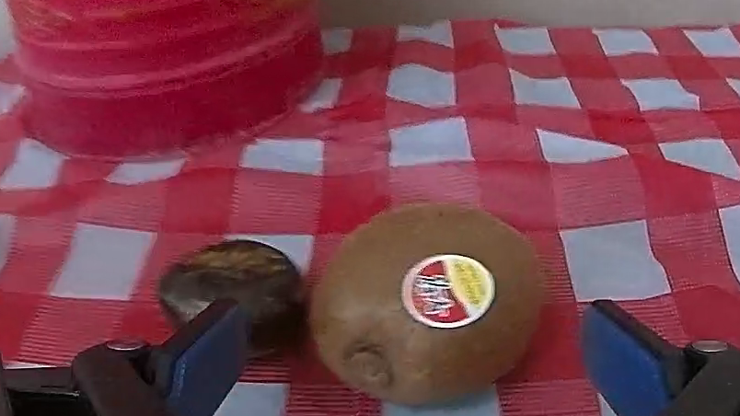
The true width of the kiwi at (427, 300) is 2.1 in.
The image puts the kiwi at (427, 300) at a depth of 5.8 in.
